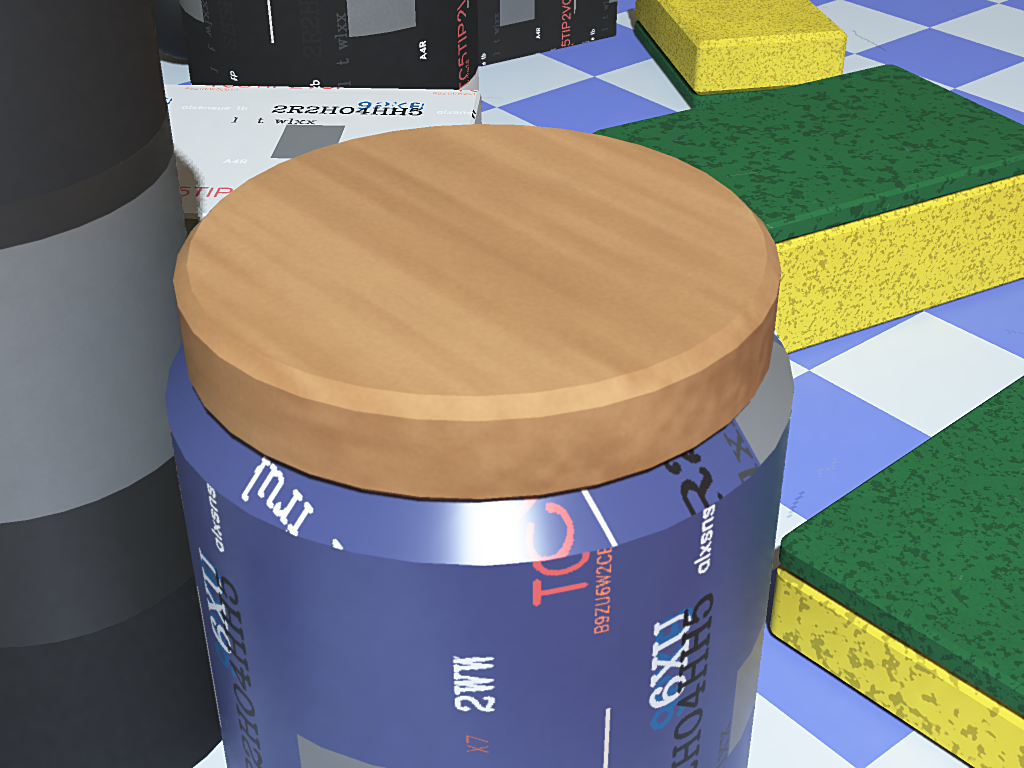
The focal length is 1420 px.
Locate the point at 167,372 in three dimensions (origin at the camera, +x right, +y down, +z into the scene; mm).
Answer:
(-53, -2, 218)

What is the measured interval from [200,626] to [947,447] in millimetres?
154

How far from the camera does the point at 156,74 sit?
8.03 inches

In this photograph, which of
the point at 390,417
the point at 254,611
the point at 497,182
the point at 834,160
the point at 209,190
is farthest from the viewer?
the point at 834,160

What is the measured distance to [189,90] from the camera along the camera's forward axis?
33.0cm

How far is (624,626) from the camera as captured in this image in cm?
17.7

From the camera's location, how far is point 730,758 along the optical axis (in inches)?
8.38

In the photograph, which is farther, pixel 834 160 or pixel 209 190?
pixel 834 160

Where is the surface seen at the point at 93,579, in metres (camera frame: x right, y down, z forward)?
(-0.065, 0.030, 0.221)

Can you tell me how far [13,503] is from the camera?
209 millimetres

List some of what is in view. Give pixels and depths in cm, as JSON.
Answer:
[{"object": "sponge", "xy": [739, 45], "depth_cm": 49.3}]

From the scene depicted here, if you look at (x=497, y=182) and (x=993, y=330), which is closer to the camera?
(x=497, y=182)

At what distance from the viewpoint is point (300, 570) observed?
17.3 cm

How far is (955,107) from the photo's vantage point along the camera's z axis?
402 millimetres

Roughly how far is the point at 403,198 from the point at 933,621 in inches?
4.81

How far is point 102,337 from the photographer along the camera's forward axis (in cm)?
20.3

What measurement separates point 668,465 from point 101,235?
0.280 feet

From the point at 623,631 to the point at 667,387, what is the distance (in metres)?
0.033
